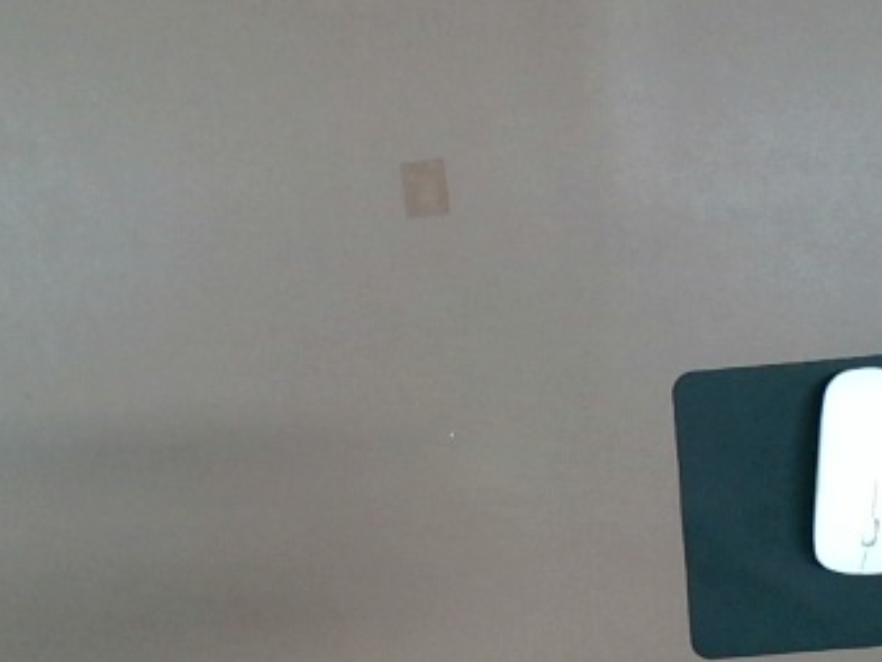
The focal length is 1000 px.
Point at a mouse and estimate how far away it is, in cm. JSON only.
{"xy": [873, 486], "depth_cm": 52.9}
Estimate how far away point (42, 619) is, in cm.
57.2
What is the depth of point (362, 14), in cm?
52.9
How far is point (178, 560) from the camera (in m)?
0.565
